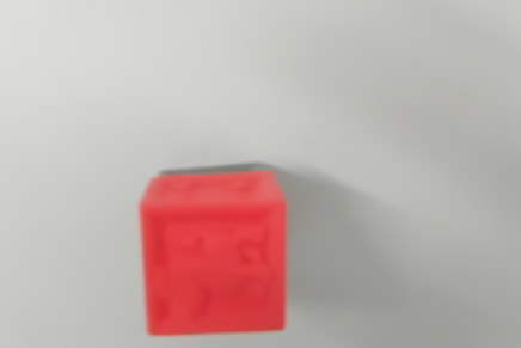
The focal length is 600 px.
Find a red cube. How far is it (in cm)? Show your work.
Pixel: (213, 227)
Edges: (144, 255), (284, 250)
Size in pixels = sqrt((284 - 144)**2 + (255 - 250)**2) = 140 px
True size ~ 5.3 cm
Depth = focal length * true size / size in pixels = 600 * 5.3 / 140 = 22.7 cm
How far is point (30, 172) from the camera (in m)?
0.320
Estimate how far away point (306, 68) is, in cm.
30.6
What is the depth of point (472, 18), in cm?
30.0
